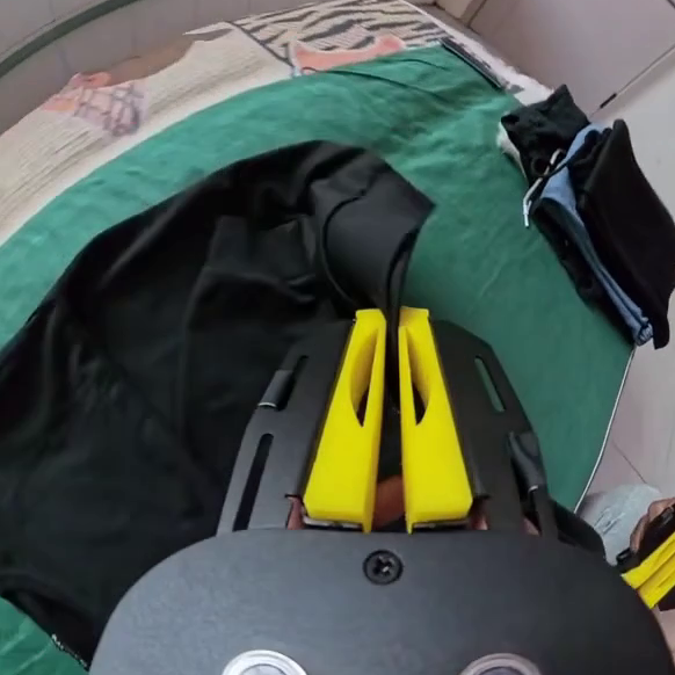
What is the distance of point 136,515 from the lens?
277 mm

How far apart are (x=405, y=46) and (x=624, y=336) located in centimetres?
86.3

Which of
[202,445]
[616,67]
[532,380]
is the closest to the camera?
[202,445]

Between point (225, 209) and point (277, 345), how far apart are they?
0.595 feet

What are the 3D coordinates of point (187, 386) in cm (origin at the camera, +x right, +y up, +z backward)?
(-16.3, -5.3, -33.5)

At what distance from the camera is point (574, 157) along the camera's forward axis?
0.455 metres

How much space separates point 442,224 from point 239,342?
34.9 cm

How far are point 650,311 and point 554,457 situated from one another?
37.2cm

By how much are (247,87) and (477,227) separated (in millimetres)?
461

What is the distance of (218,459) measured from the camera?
323 mm

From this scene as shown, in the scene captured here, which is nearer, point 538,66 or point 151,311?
point 151,311

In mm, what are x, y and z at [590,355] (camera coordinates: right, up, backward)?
(475, -41, -493)

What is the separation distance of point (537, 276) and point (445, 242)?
0.654 feet

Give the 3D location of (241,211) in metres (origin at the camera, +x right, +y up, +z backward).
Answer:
(-0.124, 0.154, -0.384)

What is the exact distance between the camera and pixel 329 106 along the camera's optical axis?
47.0 cm

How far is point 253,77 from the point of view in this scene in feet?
1.485

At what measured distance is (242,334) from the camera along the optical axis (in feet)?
1.199

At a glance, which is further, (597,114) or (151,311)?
(597,114)

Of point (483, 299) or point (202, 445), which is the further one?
point (483, 299)

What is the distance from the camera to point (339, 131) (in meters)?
0.465

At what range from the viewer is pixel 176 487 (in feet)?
0.952

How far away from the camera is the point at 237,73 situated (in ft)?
1.477

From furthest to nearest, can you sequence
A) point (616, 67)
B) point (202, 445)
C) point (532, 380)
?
point (616, 67) > point (532, 380) > point (202, 445)
